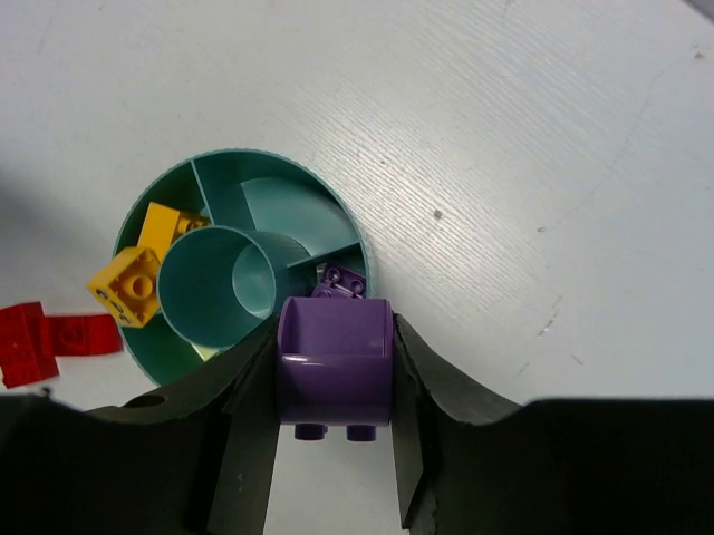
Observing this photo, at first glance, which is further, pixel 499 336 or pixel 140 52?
pixel 140 52

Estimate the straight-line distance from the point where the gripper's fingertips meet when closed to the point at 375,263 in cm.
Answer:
17.8

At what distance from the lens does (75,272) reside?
35.2 centimetres

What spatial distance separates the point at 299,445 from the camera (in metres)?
0.336

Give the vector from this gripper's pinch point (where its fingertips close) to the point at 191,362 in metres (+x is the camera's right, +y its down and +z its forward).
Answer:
(-0.098, 0.039, 0.123)

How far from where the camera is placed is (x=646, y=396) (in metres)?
0.307

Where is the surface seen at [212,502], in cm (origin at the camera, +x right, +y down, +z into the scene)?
(-2.3, 3.6, 6.9)

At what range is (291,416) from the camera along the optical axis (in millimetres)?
125

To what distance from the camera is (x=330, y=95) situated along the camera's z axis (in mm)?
325

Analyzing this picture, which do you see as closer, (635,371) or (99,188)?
(635,371)

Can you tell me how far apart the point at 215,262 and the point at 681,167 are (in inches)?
12.65

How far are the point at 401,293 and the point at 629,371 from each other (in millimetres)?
171

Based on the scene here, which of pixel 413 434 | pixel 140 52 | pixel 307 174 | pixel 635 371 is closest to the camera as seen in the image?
pixel 413 434

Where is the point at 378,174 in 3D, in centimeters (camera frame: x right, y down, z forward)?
(1.6, -7.4, 32.3)

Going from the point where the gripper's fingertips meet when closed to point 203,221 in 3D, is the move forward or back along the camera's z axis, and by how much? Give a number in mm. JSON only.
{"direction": "forward", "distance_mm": 117}

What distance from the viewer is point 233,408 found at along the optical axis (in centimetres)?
7.9

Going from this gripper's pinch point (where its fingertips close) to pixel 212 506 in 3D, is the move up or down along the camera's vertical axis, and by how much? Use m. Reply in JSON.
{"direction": "down", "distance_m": 0.021}

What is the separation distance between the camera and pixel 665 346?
0.999ft

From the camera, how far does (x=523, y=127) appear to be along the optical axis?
310mm

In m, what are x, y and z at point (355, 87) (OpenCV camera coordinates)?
(-0.002, -0.138, 0.323)

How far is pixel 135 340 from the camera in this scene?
0.826ft

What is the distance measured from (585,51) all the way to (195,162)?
0.274m

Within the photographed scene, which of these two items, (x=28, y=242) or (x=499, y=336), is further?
(x=28, y=242)

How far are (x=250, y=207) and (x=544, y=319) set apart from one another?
0.734 ft

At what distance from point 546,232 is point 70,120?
0.380 m

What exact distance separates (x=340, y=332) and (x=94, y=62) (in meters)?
0.352

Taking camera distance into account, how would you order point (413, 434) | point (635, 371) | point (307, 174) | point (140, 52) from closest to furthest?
point (413, 434), point (307, 174), point (635, 371), point (140, 52)
